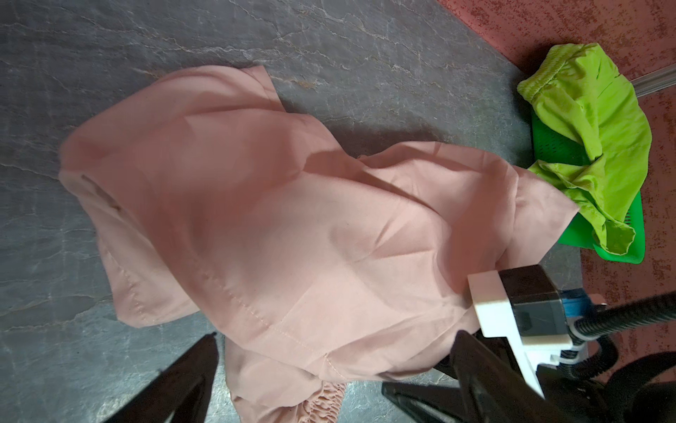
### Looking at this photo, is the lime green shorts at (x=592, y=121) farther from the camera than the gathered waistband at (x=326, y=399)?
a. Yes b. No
a. Yes

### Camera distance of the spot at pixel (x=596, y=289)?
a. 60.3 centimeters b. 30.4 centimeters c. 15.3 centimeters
a. 60.3 centimeters

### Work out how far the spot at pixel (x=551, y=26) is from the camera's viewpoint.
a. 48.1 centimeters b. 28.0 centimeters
a. 48.1 centimeters

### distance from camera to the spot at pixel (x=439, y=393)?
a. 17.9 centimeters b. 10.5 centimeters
a. 17.9 centimeters

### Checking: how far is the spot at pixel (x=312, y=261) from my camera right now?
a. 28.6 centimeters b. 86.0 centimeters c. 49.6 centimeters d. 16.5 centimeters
d. 16.5 centimeters

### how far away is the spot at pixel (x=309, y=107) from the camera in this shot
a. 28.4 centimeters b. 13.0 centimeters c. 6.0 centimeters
a. 28.4 centimeters

